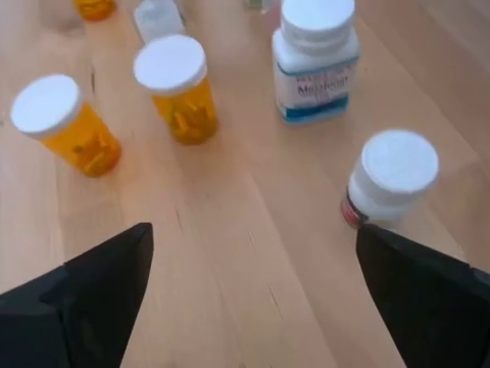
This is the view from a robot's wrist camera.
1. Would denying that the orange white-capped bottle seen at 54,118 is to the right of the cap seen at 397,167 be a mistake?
No.
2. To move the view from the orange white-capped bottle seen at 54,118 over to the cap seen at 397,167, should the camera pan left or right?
Right.
